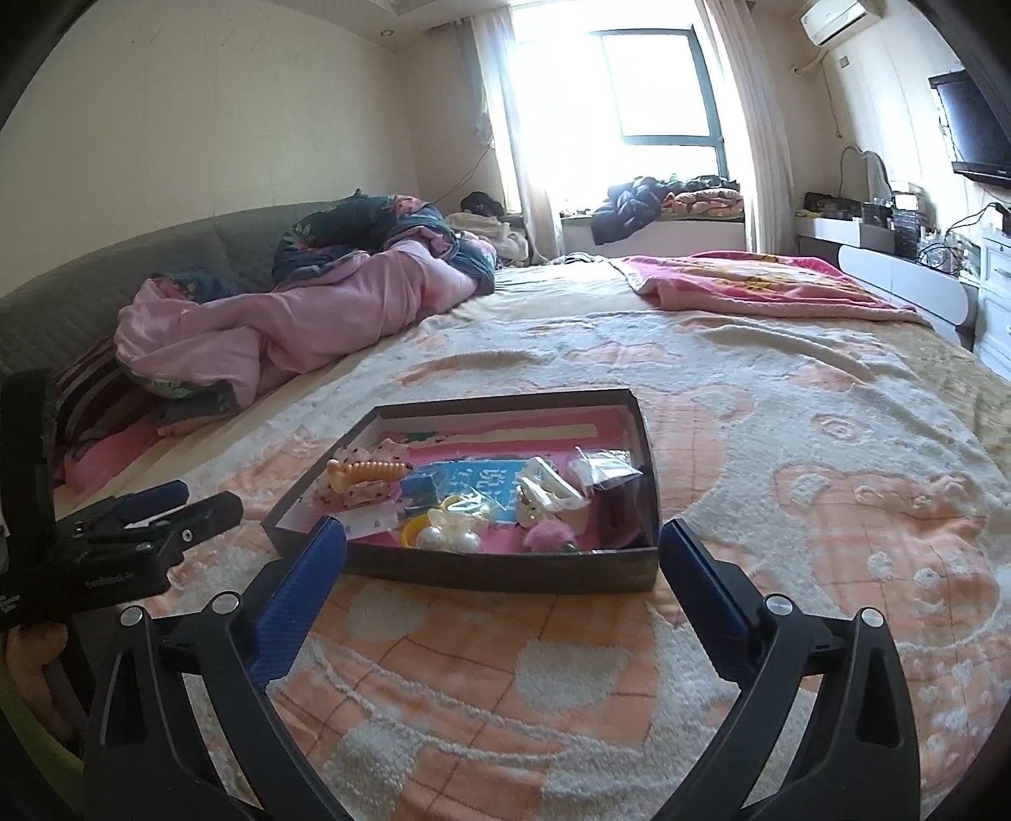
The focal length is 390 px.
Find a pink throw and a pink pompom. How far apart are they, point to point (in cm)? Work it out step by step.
Pink throw: at (759, 284), depth ≈ 81.5 cm
Pink pompom: at (547, 537), depth ≈ 22.5 cm
Difference in the image plane ≈ 77.3 cm
Depth difference = 81.5 - 22.5 = 59.0 cm
Total distance = √(difference in the image plane² + depth difference²) = √(77.3² + 59.0²) = 97.2 cm
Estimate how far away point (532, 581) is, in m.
0.219
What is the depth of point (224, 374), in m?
0.649
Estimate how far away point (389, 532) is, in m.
0.283
